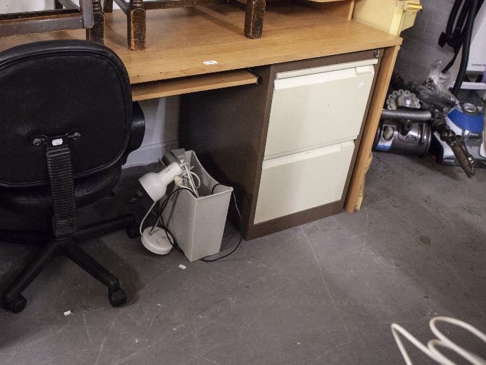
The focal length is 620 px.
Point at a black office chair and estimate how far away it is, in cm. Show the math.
Location: (47, 147)
Opposite edges: (23, 308), (45, 42)
Apparent size = √((45 − 23)² + (308 − 42)²) = 267 px
Actual size ≈ 72.3 cm
Depth = focal length × actual size / apparent size = 620 × 72.3 / 267 = 167.9 cm
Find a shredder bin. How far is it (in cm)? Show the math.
Location: (197, 212)
Opposite edges: (191, 150), (201, 257)
Apparent size = √((201 − 191)² + (257 − 150)²) = 107 px
Actual size ≈ 37.5 cm
Depth = focal length × actual size / apparent size = 620 × 37.5 / 107 = 217.3 cm
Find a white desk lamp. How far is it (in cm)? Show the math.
Location: (156, 193)
Opposite edges: (154, 253), (168, 164)
Apparent size = √((168 − 154)² + (253 − 164)²) = 90 px
Actual size ≈ 30.9 cm
Depth = focal length × actual size / apparent size = 620 × 30.9 / 90 = 212.9 cm
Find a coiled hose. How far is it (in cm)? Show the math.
Location: (406, 114)
Opposite edges: (381, 113), (431, 116)
Apparent size = √((431 − 381)² + (116 − 113)²) = 50 px
Actual size ≈ 22.0 cm
Depth = focal length × actual size / apparent size = 620 × 22.0 / 50 = 272.8 cm
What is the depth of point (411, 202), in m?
2.54
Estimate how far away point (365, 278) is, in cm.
214.6
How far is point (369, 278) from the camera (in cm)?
214.6
